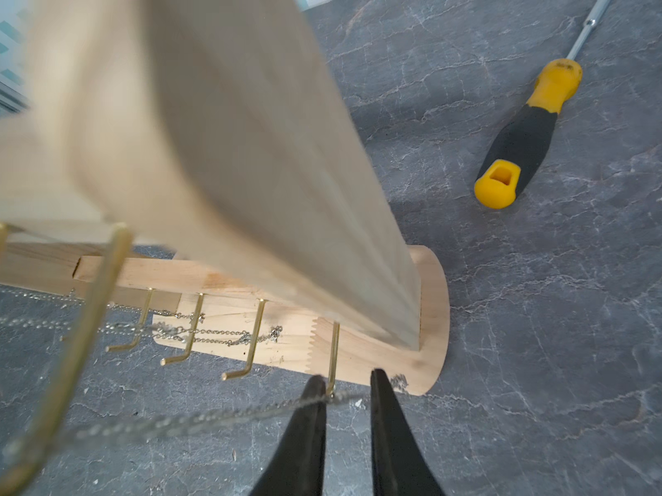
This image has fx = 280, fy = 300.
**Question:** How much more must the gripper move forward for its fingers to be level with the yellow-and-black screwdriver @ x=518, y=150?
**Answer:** 12.3 centimetres ahead.

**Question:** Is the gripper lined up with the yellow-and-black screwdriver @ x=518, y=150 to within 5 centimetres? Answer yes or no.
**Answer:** No.

